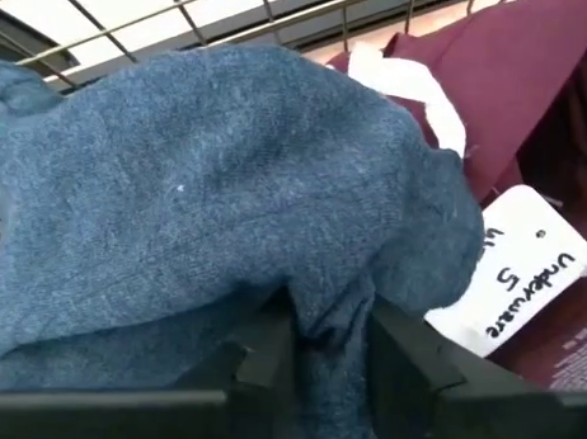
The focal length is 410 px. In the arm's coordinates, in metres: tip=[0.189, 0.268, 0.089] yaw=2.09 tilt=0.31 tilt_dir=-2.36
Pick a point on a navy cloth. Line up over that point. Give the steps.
Navy cloth: at (226, 178)
Where the gripper would land: (320, 300)
Offset right in the image: about -0.019 m
Offset up in the image: about 0.031 m
Image right, in the arm's axes = (cos(yaw), sin(yaw)) = (cos(2.09), sin(2.09)) = (-0.496, 0.868)
Image up, in the arm's axes = (-sin(yaw), cos(yaw)) = (-0.868, -0.496)
Move = offset right * image right + offset up * image up = -0.019 * (-0.496, 0.868) + 0.031 * (-0.868, -0.496) = (-0.017, -0.032) m
Target = tip + move = (0.189, 0.268) + (-0.017, -0.032) = (0.172, 0.236) m
Distance to move = sqrt((-0.017)^2 + (-0.032)^2) = 0.036 m
Lined up already (within 0.02 m)? 0.036 >= 0.02, so no
